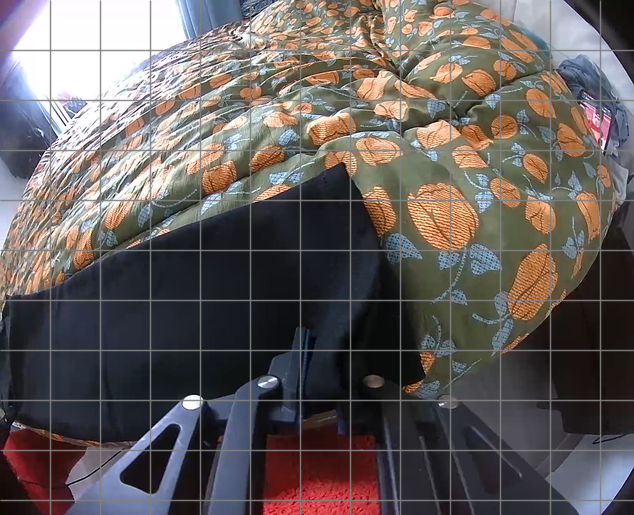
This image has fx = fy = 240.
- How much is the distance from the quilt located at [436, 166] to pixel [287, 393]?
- Straight line: 17.3 cm.
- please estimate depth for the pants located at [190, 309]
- About 13.1 cm from the camera.
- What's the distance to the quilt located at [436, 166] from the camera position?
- The quilt located at [436, 166] sits about 15.4 cm away.
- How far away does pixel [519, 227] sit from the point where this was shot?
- I'd estimate 12.2 cm.
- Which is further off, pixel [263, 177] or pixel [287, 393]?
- Pixel [263, 177] is farther.
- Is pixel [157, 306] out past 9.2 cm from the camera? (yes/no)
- Yes
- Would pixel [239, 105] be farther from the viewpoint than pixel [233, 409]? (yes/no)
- Yes
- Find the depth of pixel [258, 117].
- It's 22.0 cm away.
